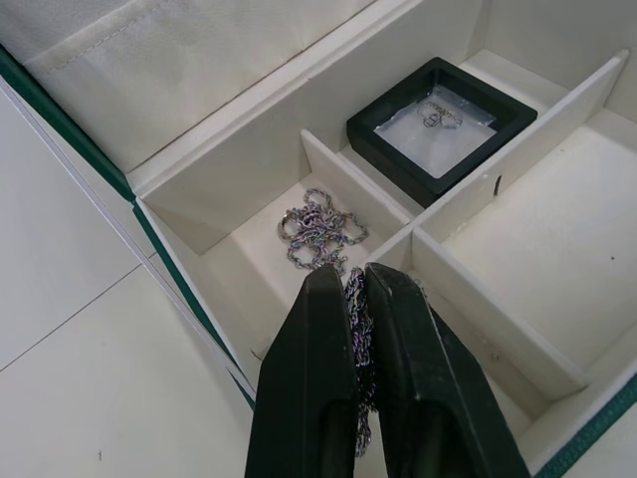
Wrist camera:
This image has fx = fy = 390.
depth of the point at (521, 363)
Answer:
Depth: 13.9 cm.
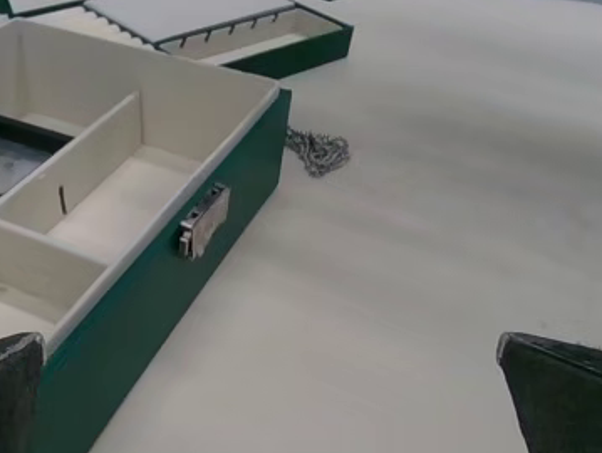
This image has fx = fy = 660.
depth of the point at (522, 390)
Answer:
Depth: 9.9 cm.
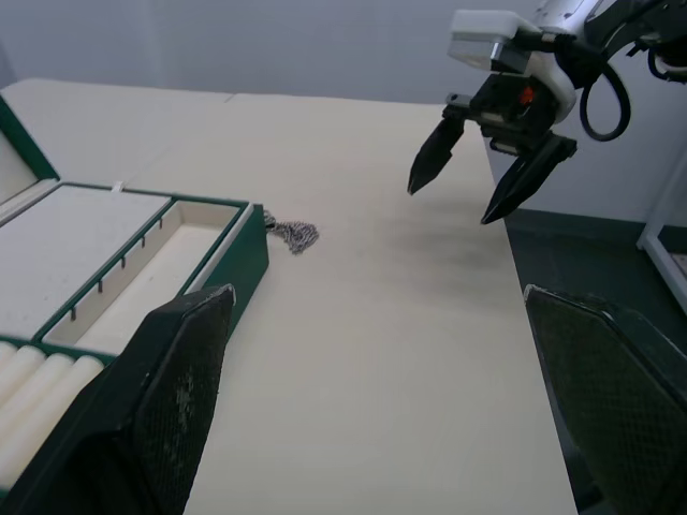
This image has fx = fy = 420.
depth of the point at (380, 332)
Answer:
Depth: 28.4 cm.
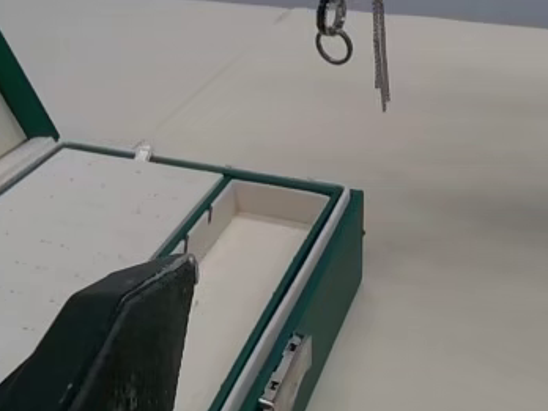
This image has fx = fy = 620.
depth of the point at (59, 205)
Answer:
Depth: 28.0 cm.
